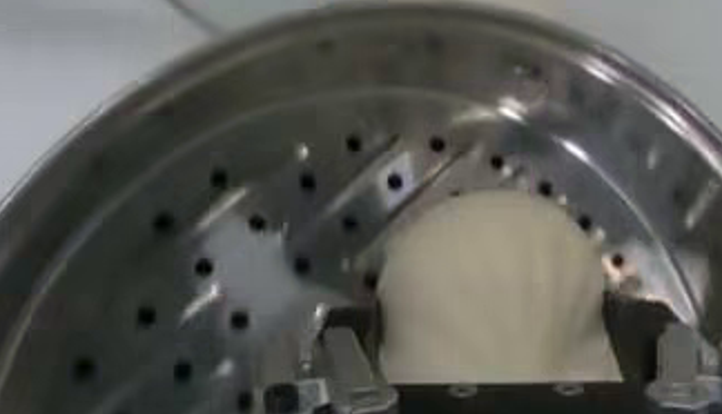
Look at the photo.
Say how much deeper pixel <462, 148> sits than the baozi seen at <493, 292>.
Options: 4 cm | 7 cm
7 cm
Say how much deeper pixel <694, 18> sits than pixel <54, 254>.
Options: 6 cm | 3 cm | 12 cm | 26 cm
26 cm
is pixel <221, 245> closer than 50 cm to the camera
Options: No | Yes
Yes
